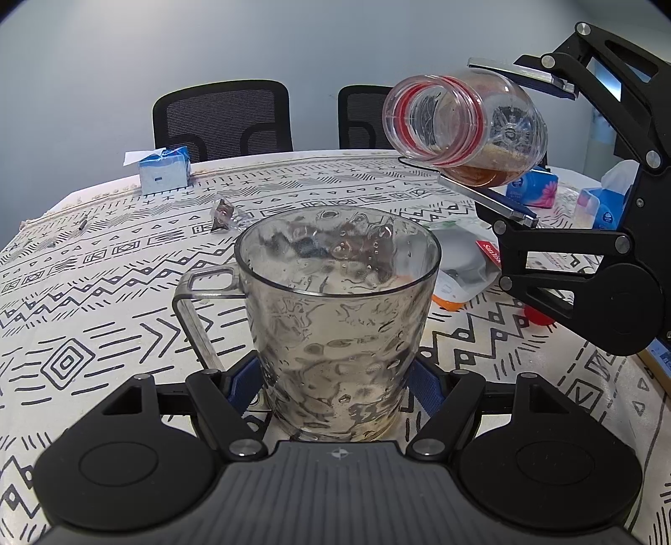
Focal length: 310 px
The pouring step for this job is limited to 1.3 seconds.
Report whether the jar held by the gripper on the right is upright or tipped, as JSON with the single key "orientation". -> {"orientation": "tipped"}
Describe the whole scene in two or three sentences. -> A black gripper in the foreground holds a clear, dimpled glass mug over a table covered with a black-and-white patterned cloth. A second black gripper at the right holds a clear jar tipped on its side near the mug. Tissue packs and other small items lie on the table, and two black mesh chairs stand behind it.
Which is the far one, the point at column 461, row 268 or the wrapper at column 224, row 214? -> That would be the wrapper.
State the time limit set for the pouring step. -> The pouring step is limited to 1.3 seconds.
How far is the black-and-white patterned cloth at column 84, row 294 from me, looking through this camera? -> 23.2 centimetres from the camera.
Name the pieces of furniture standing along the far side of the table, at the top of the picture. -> They are black office chairs with mesh backs.
